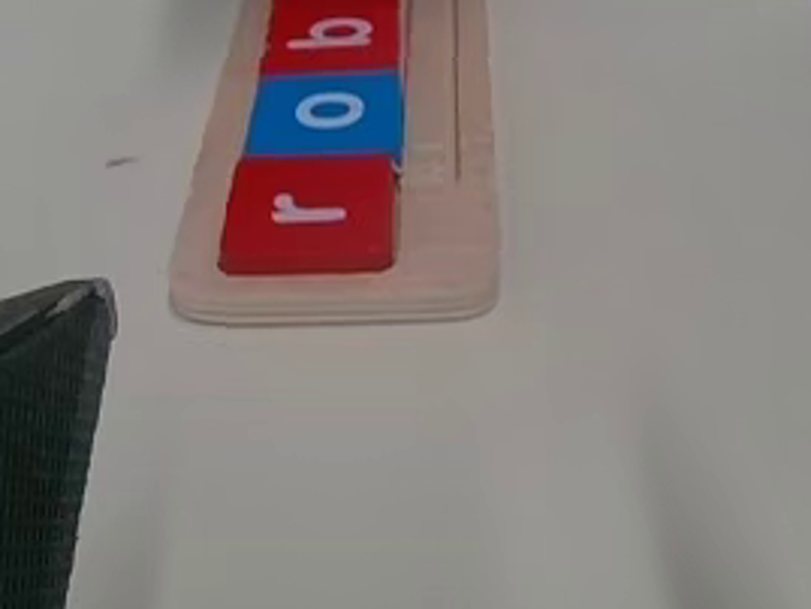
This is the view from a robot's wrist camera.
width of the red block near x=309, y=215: 3.3 cm
